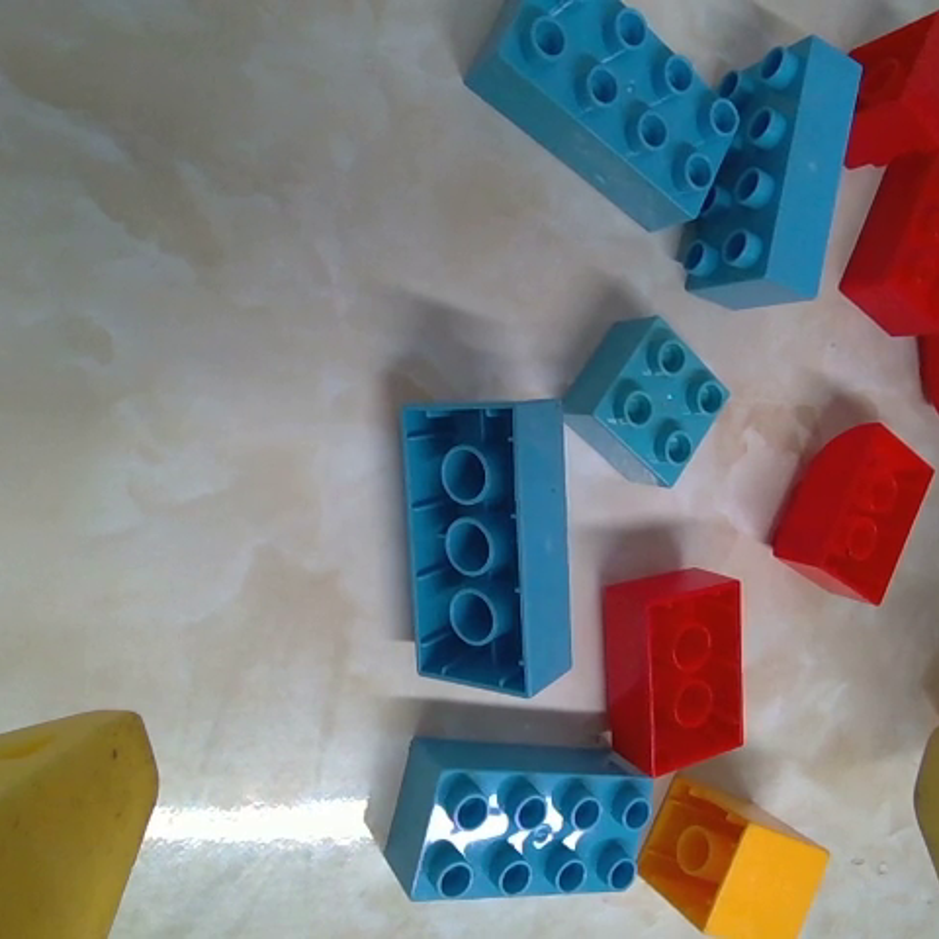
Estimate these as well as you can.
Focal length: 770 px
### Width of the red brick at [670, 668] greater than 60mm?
No

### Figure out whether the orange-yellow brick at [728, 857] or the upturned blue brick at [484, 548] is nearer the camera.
the upturned blue brick

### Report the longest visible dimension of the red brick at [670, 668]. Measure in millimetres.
I'd guess 53mm.

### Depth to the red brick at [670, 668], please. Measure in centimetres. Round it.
Approximately 20cm.

